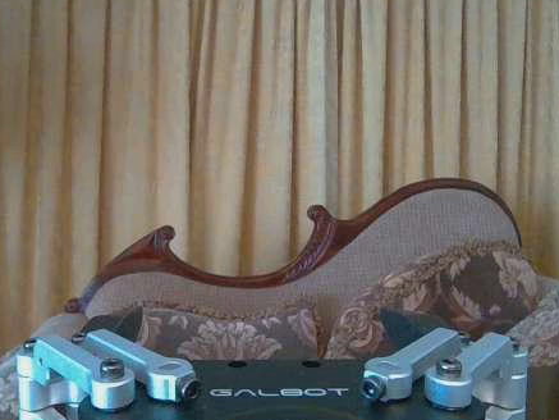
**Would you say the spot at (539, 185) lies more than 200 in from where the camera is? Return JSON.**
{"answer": false}

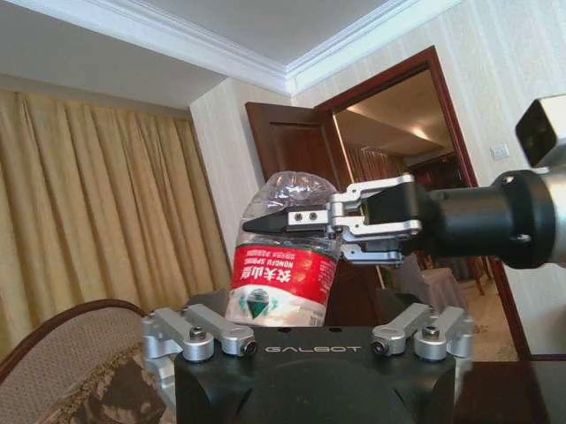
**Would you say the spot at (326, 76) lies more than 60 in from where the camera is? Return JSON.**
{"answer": true}

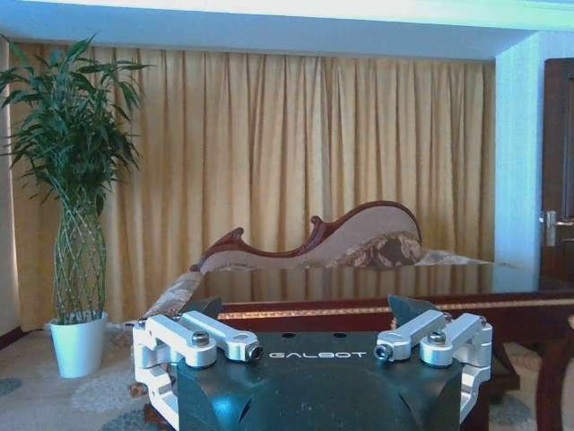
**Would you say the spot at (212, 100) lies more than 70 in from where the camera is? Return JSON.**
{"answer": true}

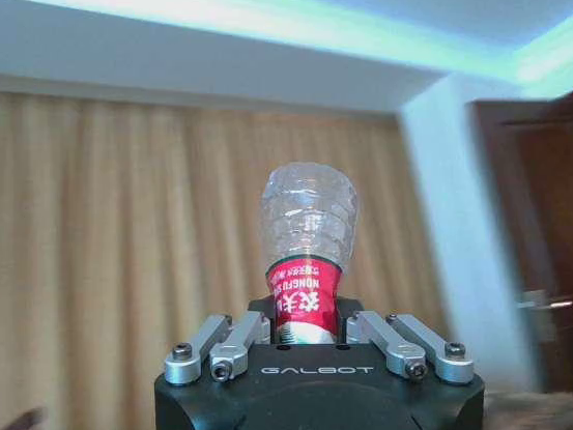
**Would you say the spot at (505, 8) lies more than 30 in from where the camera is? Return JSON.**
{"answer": true}

